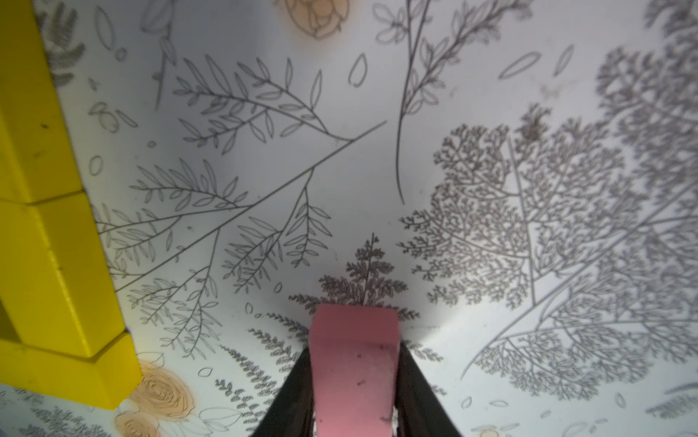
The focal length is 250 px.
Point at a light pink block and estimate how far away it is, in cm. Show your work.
Position in the image: (354, 334)
Edges: (312, 370), (396, 370)
Apparent size = 396 - 312 = 84 px
Real size ~ 2.8 cm
Distance from the camera = focal length * real size / apparent size = 250 * 2.8 / 84 = 8.3 cm
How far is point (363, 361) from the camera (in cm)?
7.9
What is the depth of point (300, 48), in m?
0.063
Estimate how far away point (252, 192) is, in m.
0.080
